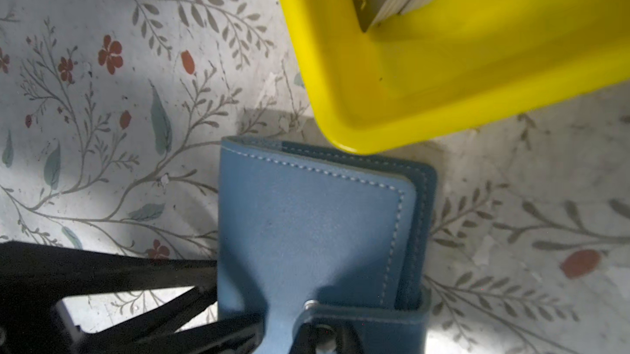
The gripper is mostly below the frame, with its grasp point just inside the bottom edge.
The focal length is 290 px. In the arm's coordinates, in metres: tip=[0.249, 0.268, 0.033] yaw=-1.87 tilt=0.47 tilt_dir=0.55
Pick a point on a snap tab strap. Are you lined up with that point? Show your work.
Snap tab strap: at (379, 335)
Spot straight below the gripper: (330, 340)
Offset right in the image ≈ 0.016 m
Offset up in the image ≈ 0.004 m
Image right, in the arm's axes = (cos(yaw), sin(yaw)) = (cos(-1.87), sin(-1.87)) = (-0.295, -0.956)
Image up, in the arm's axes = (-sin(yaw), cos(yaw)) = (0.956, -0.295)
Move = offset right × image right + offset up × image up = 0.016 × (-0.295, -0.956) + 0.004 × (0.956, -0.295) = (-0.001, -0.016) m
New position = tip + move = (0.249, 0.268) + (-0.001, -0.016) = (0.248, 0.252) m
Distance to move = √((-0.001)² + (-0.016)²) = 0.016 m
Lined up (within 0.02 m)? 0.016 < 0.02, so yes
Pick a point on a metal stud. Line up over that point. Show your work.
Metal stud: at (310, 305)
Spot straight below the gripper: (330, 340)
Offset right in the image ≈ -0.009 m
Offset up in the image ≈ 0.008 m
Image right, in the arm's axes = (cos(yaw), sin(yaw)) = (cos(-1.87), sin(-1.87)) = (-0.295, -0.956)
Image up, in the arm's axes = (-sin(yaw), cos(yaw)) = (0.956, -0.295)
Move = offset right × image right + offset up × image up = -0.009 × (-0.295, -0.956) + 0.008 × (0.956, -0.295) = (0.010, 0.006) m
New position = tip + move = (0.249, 0.268) + (0.010, 0.006) = (0.259, 0.274) m
Distance to move = √(0.010² + 0.006²) = 0.012 m
Lined up before the move (within 0.02 m)? 0.012 < 0.02, so yes
